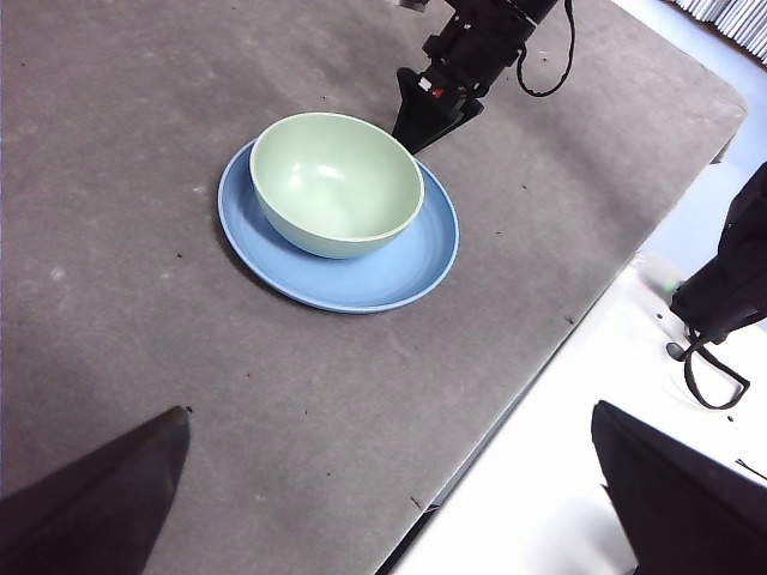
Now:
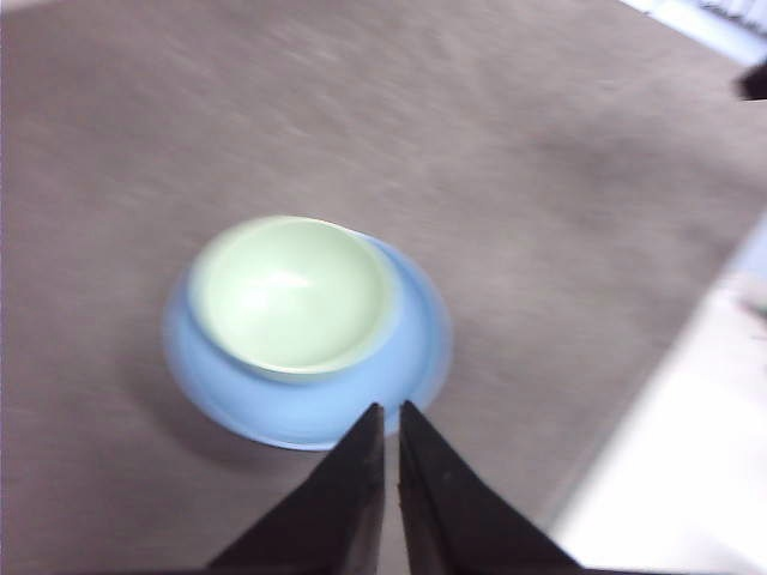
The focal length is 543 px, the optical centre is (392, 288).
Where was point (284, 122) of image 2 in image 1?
[199, 65]
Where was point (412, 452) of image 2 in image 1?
on the gripper
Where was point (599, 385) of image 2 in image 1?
[512, 358]
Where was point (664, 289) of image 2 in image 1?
[579, 266]
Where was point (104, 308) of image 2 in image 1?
out of view
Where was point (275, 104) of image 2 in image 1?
[189, 44]
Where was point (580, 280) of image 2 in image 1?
[500, 254]
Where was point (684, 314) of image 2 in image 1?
[596, 291]
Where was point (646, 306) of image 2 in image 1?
[561, 282]
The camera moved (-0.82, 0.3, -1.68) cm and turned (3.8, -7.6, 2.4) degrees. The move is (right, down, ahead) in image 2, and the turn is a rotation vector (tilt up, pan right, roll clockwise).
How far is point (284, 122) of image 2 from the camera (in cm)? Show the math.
Same point in image 1: (199, 65)
Lens distortion: small
Without the rotation = (199, 65) rotated by (-3.8, 7.6, -2.4) degrees = (273, 120)
Parallax in x = 273 - 284 = -11 px
Pixels from centre = 273 - 392 = -119 px
Depth = (focal length · move right - pixels from centre · move ahead) / parallax = (543 · (-0.82) - (-119) · (-1.68)) / (-11) = (-445.26 - 199.92) / (-11) = -645.18 / (-11) = 58.7 cm
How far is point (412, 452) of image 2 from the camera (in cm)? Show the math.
Same point in image 1: it moves with the camera, so can't triangulate
Depth by eye ≈ 9.6 cm
